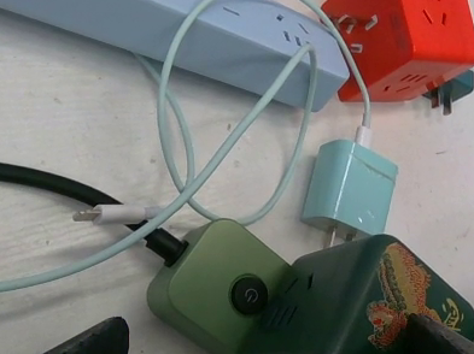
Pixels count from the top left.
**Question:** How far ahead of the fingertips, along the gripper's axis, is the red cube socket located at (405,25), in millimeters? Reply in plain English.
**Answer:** For the fingertips to be even with the red cube socket located at (405,25), the arm must advance 153 mm.

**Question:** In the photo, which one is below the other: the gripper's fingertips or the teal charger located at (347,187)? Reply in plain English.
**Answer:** The gripper's fingertips appear below the teal charger located at (347,187) in the photo.

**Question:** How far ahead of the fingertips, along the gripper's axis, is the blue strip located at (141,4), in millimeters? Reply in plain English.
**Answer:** For the fingertips to be even with the blue strip located at (141,4), the arm must advance 104 mm.

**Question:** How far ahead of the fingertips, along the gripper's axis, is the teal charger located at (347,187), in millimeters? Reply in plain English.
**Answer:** For the fingertips to be even with the teal charger located at (347,187), the arm must advance 96 mm.

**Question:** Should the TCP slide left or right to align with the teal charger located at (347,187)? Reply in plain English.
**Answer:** To center on the teal charger located at (347,187), the arm must translate right.

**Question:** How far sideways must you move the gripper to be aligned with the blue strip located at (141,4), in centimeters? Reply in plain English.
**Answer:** Laterally, the blue strip located at (141,4) lies away from the gripper tips by 4.8 cm left.

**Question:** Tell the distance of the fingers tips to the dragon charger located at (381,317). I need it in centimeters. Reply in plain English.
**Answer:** The separation between the fingertips and the dragon charger located at (381,317) measures 3.6 cm.

